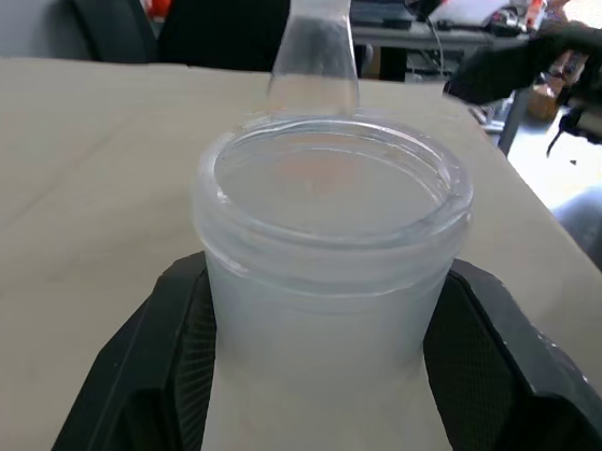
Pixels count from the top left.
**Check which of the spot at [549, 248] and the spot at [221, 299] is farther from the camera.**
The spot at [549, 248]

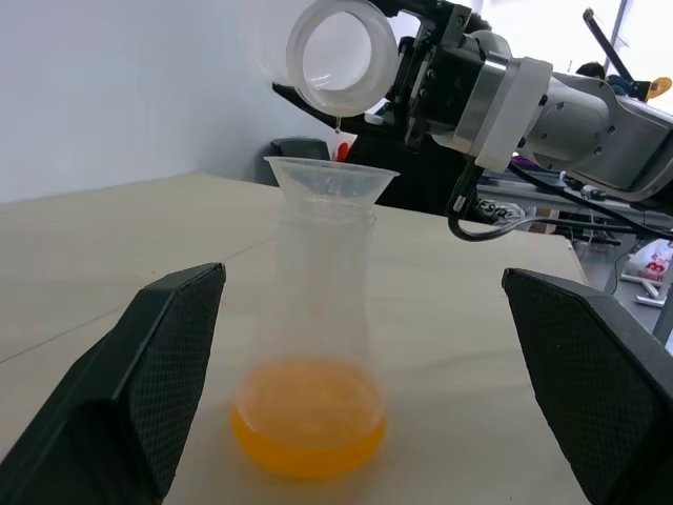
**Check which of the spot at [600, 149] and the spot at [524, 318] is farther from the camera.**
The spot at [600, 149]

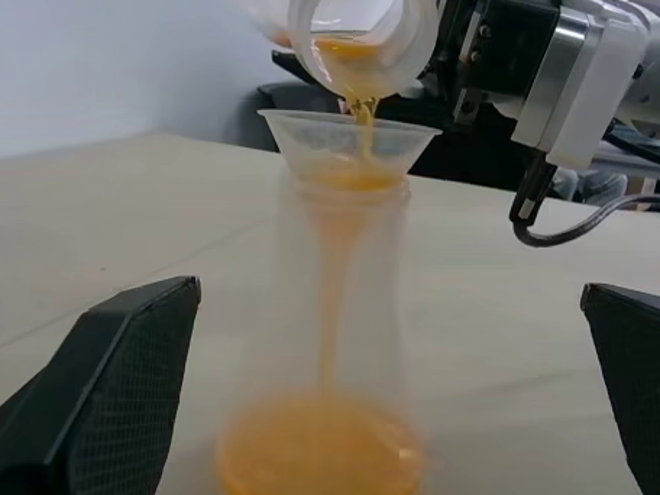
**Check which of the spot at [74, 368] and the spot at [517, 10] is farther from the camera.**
The spot at [517, 10]

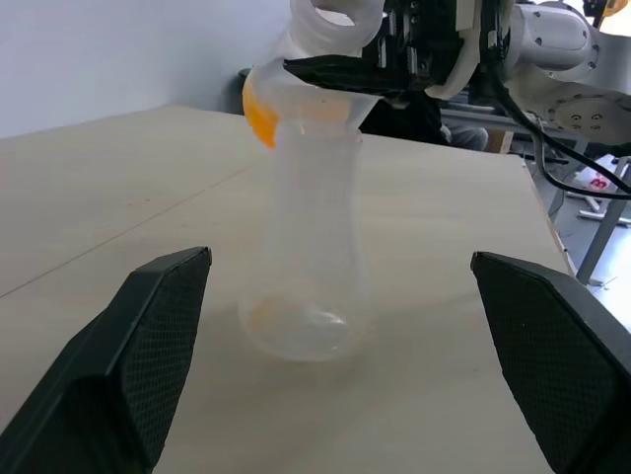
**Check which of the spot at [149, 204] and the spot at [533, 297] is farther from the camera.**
The spot at [149, 204]

